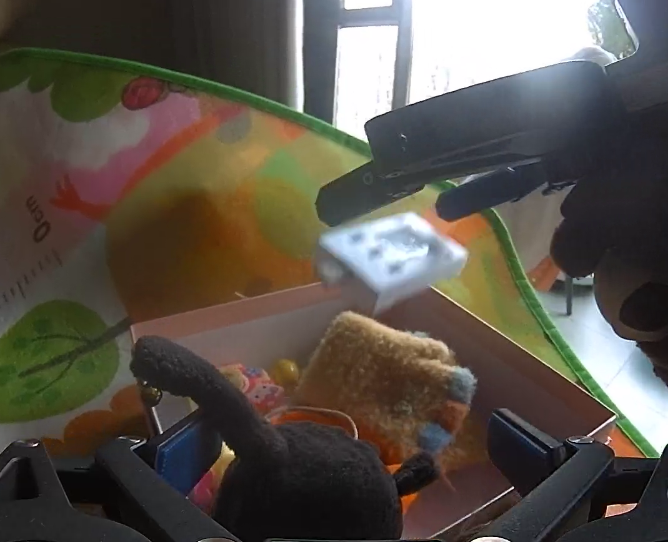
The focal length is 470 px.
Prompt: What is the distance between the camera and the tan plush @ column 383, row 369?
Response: The distance between the lens and the tan plush @ column 383, row 369 is 240 millimeters.

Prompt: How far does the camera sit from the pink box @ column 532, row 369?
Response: From where the picture was taken, the pink box @ column 532, row 369 is about 237 millimeters away.

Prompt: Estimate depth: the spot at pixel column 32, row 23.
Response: The camera is separated from the spot at pixel column 32, row 23 by 688 millimeters.

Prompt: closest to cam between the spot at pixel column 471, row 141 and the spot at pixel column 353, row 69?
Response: Of the spot at pixel column 471, row 141 and the spot at pixel column 353, row 69, the lower depth value goes to the spot at pixel column 471, row 141.

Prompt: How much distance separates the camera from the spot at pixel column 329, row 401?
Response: The depth of the spot at pixel column 329, row 401 is 235 millimeters.

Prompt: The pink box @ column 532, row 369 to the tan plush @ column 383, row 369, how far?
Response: In the real scene, the pink box @ column 532, row 369 and the tan plush @ column 383, row 369 are separated by 83 millimeters, point to point.

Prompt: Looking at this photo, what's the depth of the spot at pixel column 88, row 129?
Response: Measured from the camera, the spot at pixel column 88, row 129 is 373 millimeters away.

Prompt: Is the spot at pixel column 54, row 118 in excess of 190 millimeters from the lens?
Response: yes

